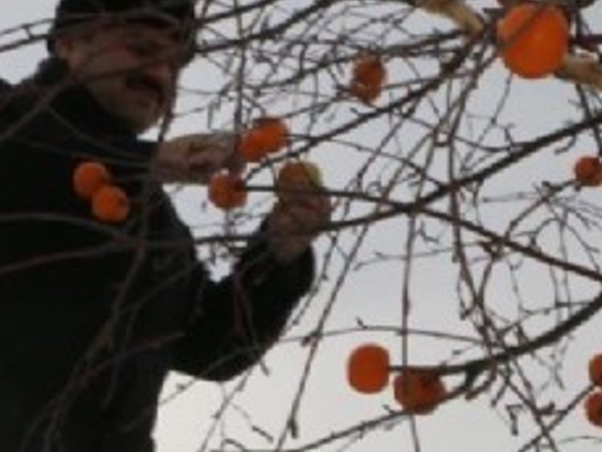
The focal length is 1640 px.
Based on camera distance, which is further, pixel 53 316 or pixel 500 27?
pixel 53 316

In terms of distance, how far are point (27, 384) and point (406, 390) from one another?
96 centimetres

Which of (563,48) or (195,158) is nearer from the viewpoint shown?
(563,48)

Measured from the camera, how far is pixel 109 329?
1.97 metres

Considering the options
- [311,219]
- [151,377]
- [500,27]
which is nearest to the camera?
[500,27]

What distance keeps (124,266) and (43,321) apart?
22 centimetres

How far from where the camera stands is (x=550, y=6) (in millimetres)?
1549

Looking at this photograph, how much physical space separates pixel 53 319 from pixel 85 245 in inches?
5.6

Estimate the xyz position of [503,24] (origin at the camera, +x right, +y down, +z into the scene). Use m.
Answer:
(0.19, -0.19, 1.55)

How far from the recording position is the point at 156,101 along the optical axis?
3.00 m

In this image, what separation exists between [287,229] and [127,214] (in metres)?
0.69

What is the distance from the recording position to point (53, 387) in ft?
8.95

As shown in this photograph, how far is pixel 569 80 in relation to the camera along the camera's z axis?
256 centimetres

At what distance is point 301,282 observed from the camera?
3028 millimetres

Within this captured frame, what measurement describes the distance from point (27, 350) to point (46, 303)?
0.10 meters

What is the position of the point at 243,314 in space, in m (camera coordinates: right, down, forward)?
(-0.10, 0.16, 2.92)

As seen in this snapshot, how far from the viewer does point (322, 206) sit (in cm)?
230

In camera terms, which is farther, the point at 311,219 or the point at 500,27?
the point at 311,219

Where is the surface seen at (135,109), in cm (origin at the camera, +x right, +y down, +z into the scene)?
(-30, -21, 297)

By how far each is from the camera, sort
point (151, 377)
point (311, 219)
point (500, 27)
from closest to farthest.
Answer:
point (500, 27), point (311, 219), point (151, 377)

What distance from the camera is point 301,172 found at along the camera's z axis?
2337mm

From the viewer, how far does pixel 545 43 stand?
5.16 ft

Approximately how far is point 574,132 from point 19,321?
124 cm
